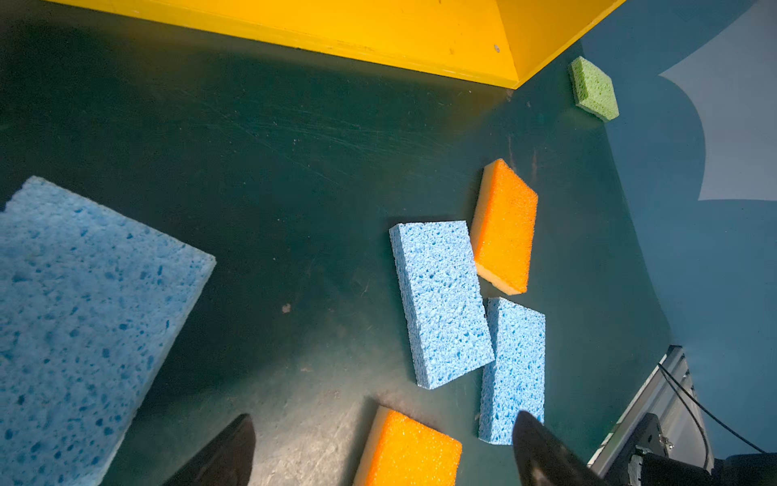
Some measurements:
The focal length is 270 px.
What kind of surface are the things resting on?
They are on a dark green, smooth surface with some scuffs and scratches.

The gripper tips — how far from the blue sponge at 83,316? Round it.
It measures 5 in.

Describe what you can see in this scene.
Several sponges in blue, orange and green are spread out on a dark surface, with a large yellow object along the top edge. Two dark gripper tips show at the bottom. On the right there is a blue-grey area with a pale shape, and some metal equipment with black cables.

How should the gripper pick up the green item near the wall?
Grip its sides gently, avoiding the wall.

